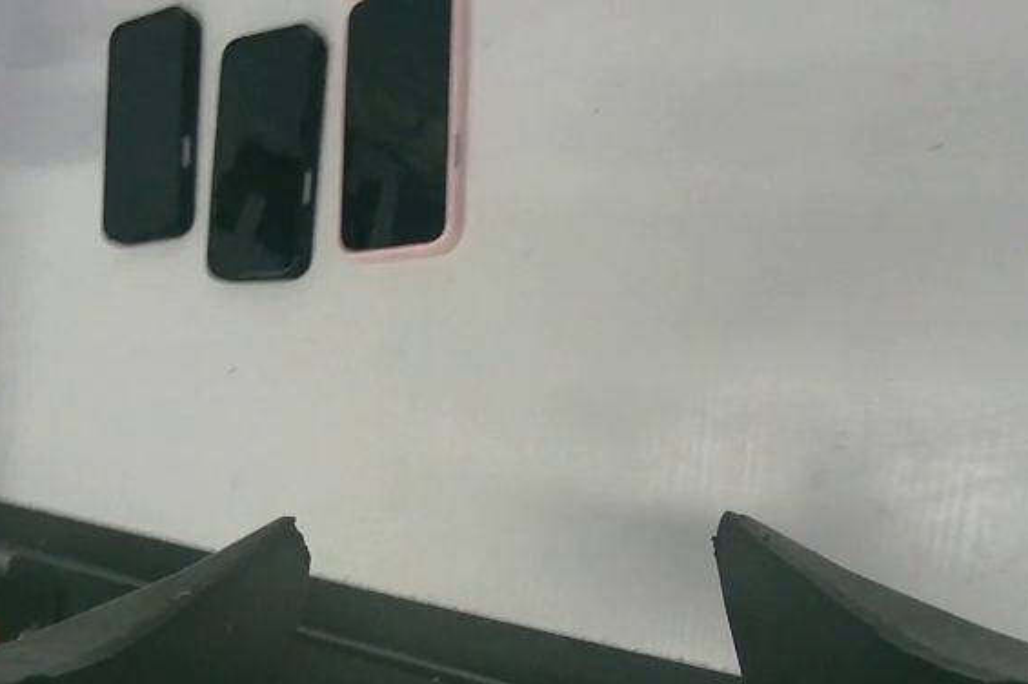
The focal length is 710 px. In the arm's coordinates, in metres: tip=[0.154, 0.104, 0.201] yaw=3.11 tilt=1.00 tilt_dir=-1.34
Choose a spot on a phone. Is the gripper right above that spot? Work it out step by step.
Phone: pixel (408, 44)
Spot straight below the gripper: (673, 510)
Offset right in the picture ≈ -0.134 m
Offset up in the picture ≈ 0.251 m
Picture right, in the arm's axes = (cos(yaw), sin(yaw)) = (cos(3.11), sin(3.11)) = (-1.000, 0.032)
Picture up, in the arm's axes = (-sin(yaw), cos(yaw)) = (-0.032, -1.000)
Move = offset right × picture right + offset up × picture up = -0.134 × (-1.000, 0.032) + 0.251 × (-0.032, -1.000) = (0.126, -0.255) m
Target = tip + move = (0.154, 0.104) + (0.126, -0.255) = (0.280, -0.151) m
Distance to move = √(0.126² + (-0.255)²) = 0.284 m
Lined up (within 0.02 m)? 0.284 ≥ 0.02, so no
